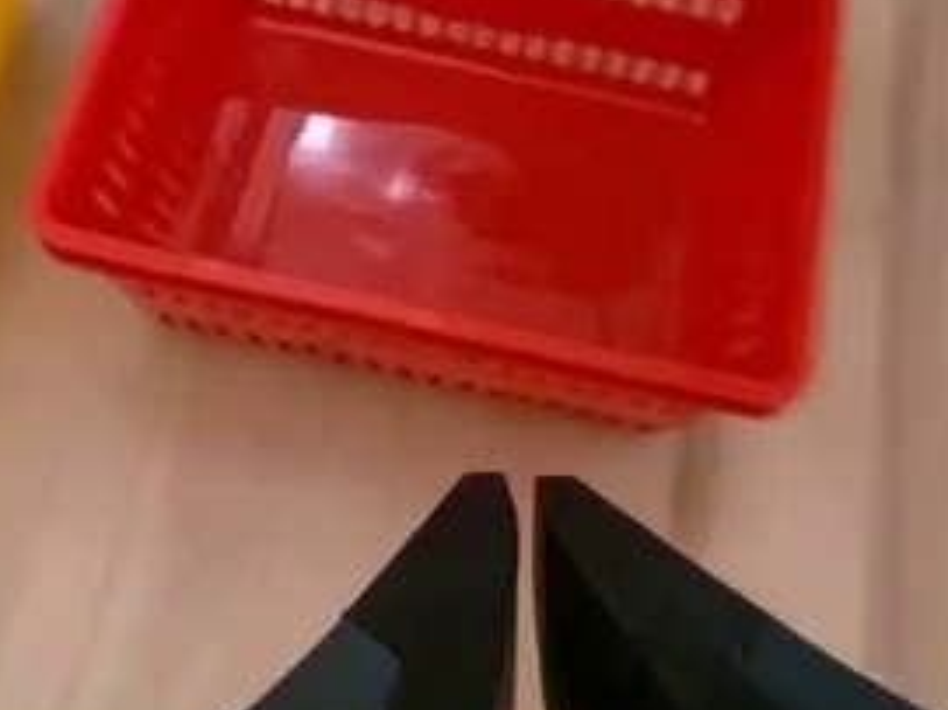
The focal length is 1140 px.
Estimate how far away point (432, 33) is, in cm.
29.1
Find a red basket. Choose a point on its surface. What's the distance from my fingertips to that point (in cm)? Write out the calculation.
Where the fingertips would meet: at (520, 529), depth ~ 11.0 cm
Red basket: at (442, 152), depth ~ 29.0 cm
Ahead = object depth - fingertip depth = 29.0 - 11.0 = 18.0 cm
Right of the fingertips ~ -0.3 cm
Down from the fingertips ~ -6.5 cm
Total distance = sqrt(ahead**2 + right**2 + down**2) = sqrt(18.0**2 + (-0.3)**2 + (-6.5)**2) = 19.1 cm
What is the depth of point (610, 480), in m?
0.26
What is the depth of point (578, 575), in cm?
8.2
